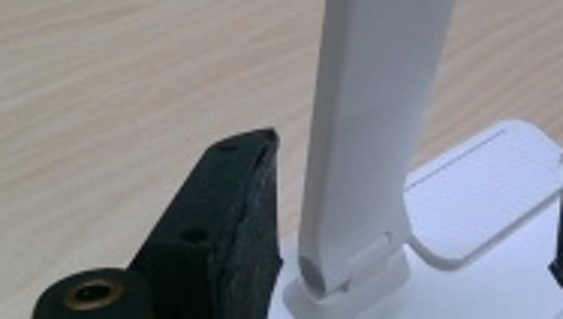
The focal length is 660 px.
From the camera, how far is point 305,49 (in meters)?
0.346

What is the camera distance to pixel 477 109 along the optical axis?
32.2 cm

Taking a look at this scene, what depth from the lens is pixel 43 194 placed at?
0.276m

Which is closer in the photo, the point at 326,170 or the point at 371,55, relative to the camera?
the point at 371,55

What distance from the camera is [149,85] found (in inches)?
12.61

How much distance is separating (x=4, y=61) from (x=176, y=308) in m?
0.283

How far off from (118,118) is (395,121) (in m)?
0.167

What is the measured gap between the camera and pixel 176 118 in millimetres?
306

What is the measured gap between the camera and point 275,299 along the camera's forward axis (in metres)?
0.231

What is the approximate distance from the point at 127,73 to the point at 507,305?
0.670 feet

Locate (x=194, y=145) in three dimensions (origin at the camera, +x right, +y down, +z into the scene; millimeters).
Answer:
(-37, -6, 297)

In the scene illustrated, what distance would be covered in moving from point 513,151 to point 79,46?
0.215m

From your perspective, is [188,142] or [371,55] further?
[188,142]

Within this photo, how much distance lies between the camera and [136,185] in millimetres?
281

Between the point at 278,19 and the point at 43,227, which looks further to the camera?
the point at 278,19

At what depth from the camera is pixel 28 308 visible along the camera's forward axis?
9.53 inches

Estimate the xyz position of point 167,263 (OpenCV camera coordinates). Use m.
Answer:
(-0.012, 0.012, 0.076)

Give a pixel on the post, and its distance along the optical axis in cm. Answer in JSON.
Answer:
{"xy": [383, 76], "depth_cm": 15.7}
